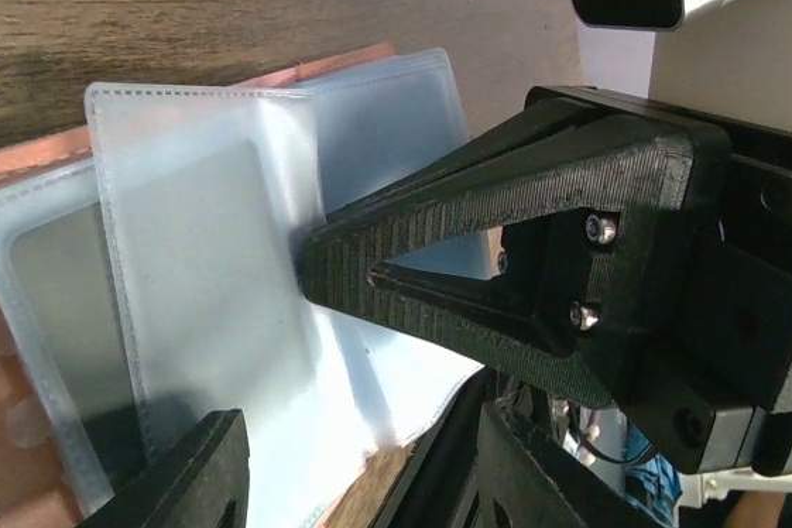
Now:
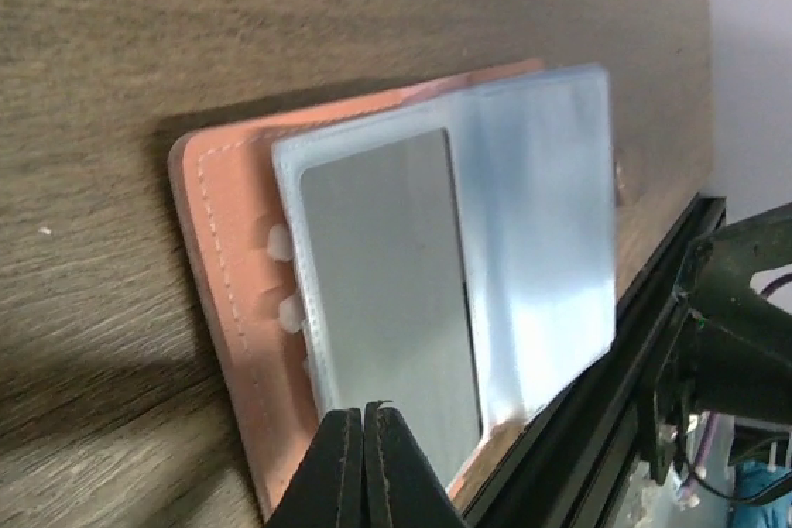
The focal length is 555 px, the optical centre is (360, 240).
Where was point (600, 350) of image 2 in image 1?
hidden
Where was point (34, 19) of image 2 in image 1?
out of view
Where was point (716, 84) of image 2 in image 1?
[585, 53]
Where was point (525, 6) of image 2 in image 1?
[373, 0]
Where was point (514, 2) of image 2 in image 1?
out of view
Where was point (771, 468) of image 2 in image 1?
hidden
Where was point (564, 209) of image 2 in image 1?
hidden
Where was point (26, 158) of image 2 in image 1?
out of view
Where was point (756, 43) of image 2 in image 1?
hidden
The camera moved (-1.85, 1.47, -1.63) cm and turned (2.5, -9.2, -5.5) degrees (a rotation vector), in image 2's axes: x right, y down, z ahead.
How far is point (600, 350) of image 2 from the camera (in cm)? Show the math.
Same point in image 1: hidden, so can't triangulate
Depth ≈ 19.3 cm
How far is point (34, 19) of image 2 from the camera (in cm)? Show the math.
Same point in image 1: out of view, so can't triangulate
Depth ≈ 7.2 cm
